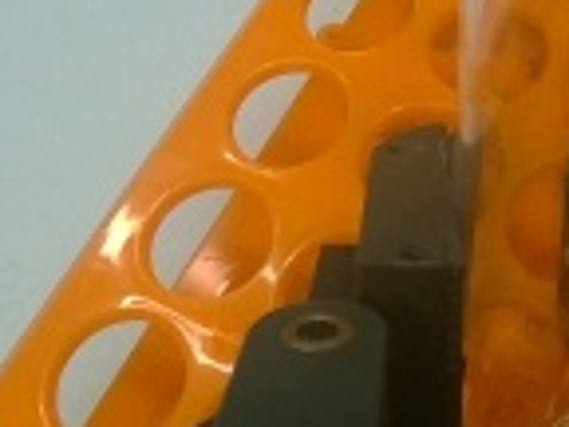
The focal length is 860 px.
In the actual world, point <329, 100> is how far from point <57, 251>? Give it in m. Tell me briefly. approx 0.081 meters
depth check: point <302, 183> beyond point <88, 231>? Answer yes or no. no
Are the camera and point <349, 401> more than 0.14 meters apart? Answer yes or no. no
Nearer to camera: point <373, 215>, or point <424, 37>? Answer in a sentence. That's point <373, 215>.
